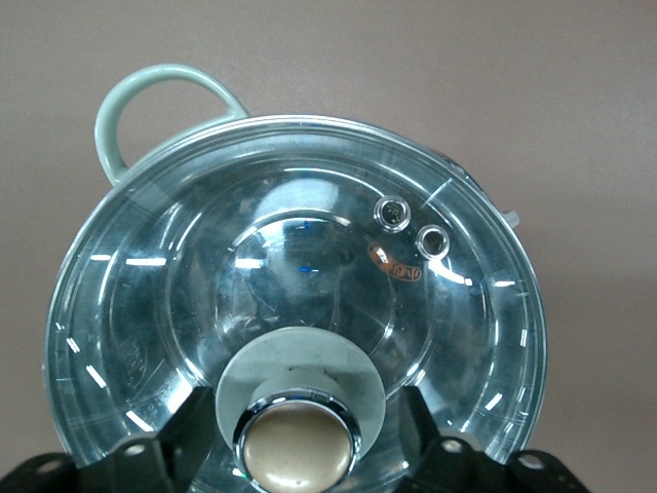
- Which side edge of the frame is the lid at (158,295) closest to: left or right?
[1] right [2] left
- [2]
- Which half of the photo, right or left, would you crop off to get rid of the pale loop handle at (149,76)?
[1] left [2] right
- [1]
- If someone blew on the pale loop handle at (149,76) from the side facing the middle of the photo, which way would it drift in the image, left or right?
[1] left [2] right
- [1]
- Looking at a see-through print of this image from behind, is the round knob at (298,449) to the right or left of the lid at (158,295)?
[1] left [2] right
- [1]
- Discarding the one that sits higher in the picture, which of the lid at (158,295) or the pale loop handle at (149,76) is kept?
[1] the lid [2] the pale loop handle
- [1]
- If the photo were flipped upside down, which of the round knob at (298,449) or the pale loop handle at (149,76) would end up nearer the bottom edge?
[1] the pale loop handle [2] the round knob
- [1]
